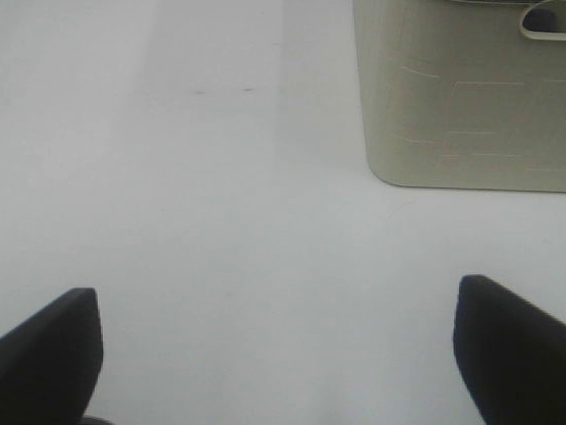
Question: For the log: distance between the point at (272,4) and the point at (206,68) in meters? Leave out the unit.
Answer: 0.147

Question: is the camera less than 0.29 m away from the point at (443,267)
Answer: no

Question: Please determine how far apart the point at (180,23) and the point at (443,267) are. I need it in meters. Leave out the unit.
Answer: 0.420

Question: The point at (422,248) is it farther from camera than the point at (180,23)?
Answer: no

